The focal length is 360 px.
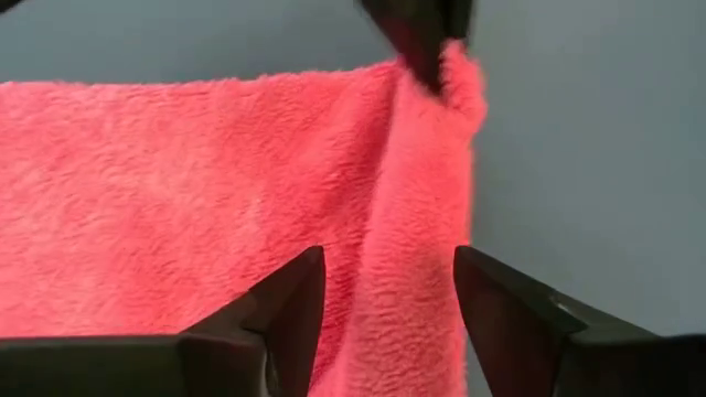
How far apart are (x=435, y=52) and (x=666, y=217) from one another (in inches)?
6.19

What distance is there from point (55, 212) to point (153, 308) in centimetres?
6.8

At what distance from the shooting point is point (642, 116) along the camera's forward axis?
8.13 inches

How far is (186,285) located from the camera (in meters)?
0.155

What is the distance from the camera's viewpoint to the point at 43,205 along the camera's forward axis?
0.541 feet

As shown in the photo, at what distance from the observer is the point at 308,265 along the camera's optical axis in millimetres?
91

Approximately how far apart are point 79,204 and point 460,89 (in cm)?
18.0

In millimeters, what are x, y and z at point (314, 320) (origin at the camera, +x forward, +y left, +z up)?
(91, 10, -30)

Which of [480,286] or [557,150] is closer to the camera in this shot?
[480,286]

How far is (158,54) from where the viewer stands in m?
0.202

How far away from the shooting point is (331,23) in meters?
0.215

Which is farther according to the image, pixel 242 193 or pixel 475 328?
pixel 242 193

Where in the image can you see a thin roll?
(425,222)

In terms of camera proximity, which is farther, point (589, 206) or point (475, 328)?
point (589, 206)

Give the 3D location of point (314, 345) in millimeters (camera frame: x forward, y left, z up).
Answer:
(93, 11, -37)

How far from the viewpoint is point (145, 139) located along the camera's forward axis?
17.3 cm

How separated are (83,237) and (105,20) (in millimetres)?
134

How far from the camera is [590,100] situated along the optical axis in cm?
20.8
